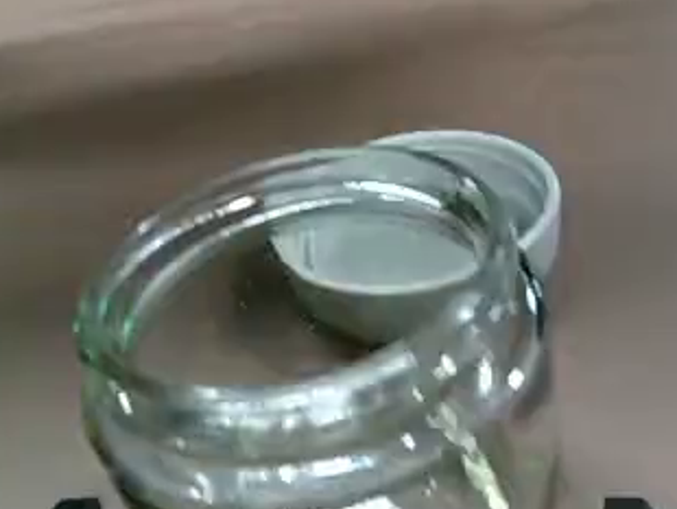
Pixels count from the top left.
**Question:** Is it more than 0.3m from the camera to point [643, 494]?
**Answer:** No

